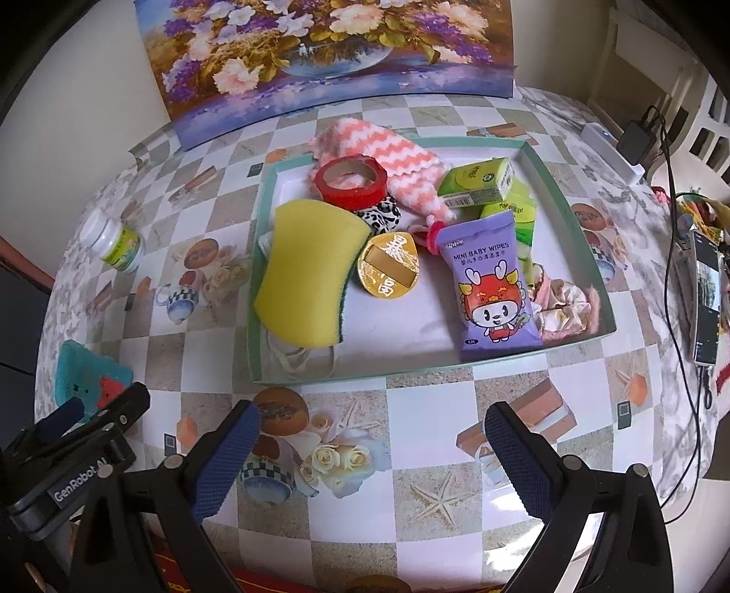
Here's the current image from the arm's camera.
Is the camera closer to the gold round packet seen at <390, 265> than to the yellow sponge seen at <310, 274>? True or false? false
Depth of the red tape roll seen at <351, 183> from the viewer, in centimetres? 20.3 cm
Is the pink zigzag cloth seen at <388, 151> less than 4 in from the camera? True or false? false
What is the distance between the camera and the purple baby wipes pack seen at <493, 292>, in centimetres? 17.7 cm
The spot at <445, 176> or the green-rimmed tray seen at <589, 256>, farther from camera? the spot at <445, 176>
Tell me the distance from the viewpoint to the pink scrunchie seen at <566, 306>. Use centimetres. 17.8 cm
